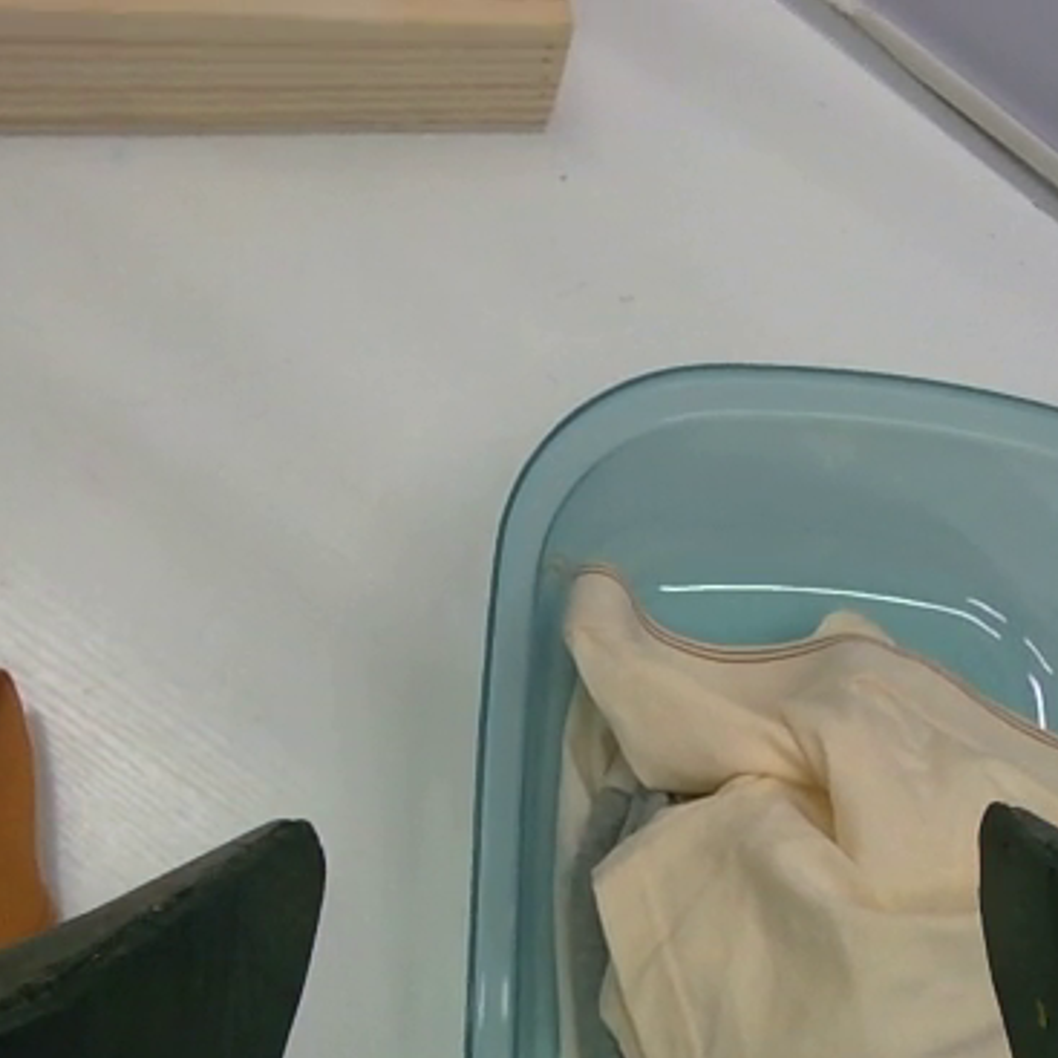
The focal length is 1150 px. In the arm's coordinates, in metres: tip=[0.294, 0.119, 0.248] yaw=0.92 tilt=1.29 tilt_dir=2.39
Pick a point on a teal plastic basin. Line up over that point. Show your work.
Teal plastic basin: pixel (1004, 531)
Where the gripper would land: (487, 999)
Offset right in the picture ≈ 0.173 m
Offset up in the picture ≈ 0.166 m
Picture right, in the arm's axes = (cos(yaw), sin(yaw)) = (cos(0.92), sin(0.92)) = (0.606, 0.796)
Picture up, in the arm's axes = (-sin(yaw), cos(yaw)) = (-0.796, 0.606)
Move = offset right * picture right + offset up * picture up = 0.173 * (0.606, 0.796) + 0.166 * (-0.796, 0.606) = (-0.027, 0.238) m
Goal = tip + move = (0.294, 0.119) + (-0.027, 0.238) = (0.267, 0.357) m
Length of the move = sqrt((-0.027)^2 + 0.238^2) = 0.240 m
Lined up before moving (within 0.02 m)? 0.240 >= 0.02, so no
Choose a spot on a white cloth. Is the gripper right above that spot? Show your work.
White cloth: pixel (799, 993)
Where the gripper would land: (487, 999)
Offset right in the picture ≈ 0.079 m
Offset up in the picture ≈ 0.002 m
Picture right, in the arm's axes = (cos(yaw), sin(yaw)) = (cos(0.92), sin(0.92)) = (0.606, 0.796)
Picture up, in the arm's axes = (-sin(yaw), cos(yaw)) = (-0.796, 0.606)
Move = offset right * picture right + offset up * picture up = 0.079 * (0.606, 0.796) + 0.002 * (-0.796, 0.606) = (0.046, 0.064) m
Goal = tip + move = (0.294, 0.119) + (0.046, 0.064) = (0.340, 0.183) m
Length of the move = sqrt(0.046^2 + 0.064^2) = 0.079 m
Lined up (within 0.02 m)? 0.079 >= 0.02, so no
